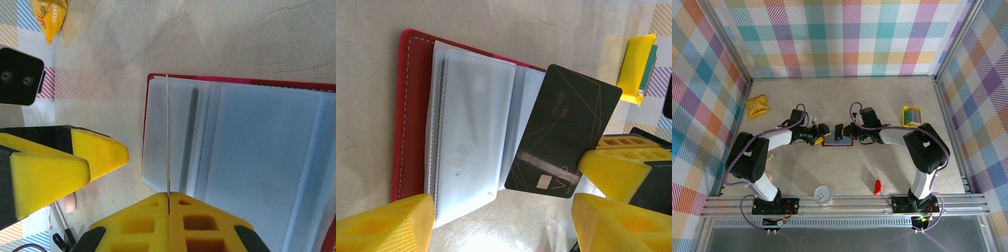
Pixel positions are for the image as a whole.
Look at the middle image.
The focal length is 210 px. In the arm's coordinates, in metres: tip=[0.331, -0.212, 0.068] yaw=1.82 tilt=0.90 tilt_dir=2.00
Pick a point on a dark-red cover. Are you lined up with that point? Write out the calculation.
Dark-red cover: pixel (415, 120)
Going straight down, the gripper lands at: (452, 178)
Gap right in the picture ~ -0.013 m
Gap up in the picture ~ 0.034 m
Picture right, in the arm's axes = (cos(yaw), sin(yaw)) = (cos(1.82), sin(1.82)) = (-0.247, 0.969)
Picture up, in the arm's axes = (-sin(yaw), cos(yaw)) = (-0.969, -0.247)
Move = gap right * picture right + gap up * picture up = -0.013 * (-0.247, 0.969) + 0.034 * (-0.969, -0.247) = (-0.030, -0.021) m
Goal = tip + move = (0.331, -0.212) + (-0.030, -0.021) = (0.301, -0.233) m
Length of the move = sqrt((-0.030)**2 + (-0.021)**2) = 0.037 m
Lined up (within 0.02 m)? 0.037 >= 0.02, so no
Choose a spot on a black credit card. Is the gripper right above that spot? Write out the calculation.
Black credit card: pixel (562, 132)
Going straight down, the gripper lands at: (452, 178)
Gap right in the picture ~ 0.059 m
Gap up in the picture ~ 0.018 m
Picture right, in the arm's axes = (cos(yaw), sin(yaw)) = (cos(1.82), sin(1.82)) = (-0.247, 0.969)
Picture up, in the arm's axes = (-sin(yaw), cos(yaw)) = (-0.969, -0.247)
Move = gap right * picture right + gap up * picture up = 0.059 * (-0.247, 0.969) + 0.018 * (-0.969, -0.247) = (-0.032, 0.053) m
Goal = tip + move = (0.331, -0.212) + (-0.032, 0.053) = (0.299, -0.159) m
Length of the move = sqrt((-0.032)**2 + 0.053**2) = 0.062 m
Lined up (within 0.02 m)? 0.062 >= 0.02, so no
